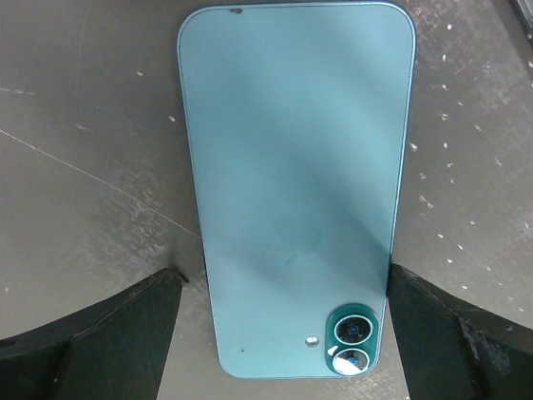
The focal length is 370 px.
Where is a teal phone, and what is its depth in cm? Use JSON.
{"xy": [296, 89], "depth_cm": 11.4}
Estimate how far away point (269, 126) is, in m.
0.119
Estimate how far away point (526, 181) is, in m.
0.134
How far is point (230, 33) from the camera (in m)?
0.107
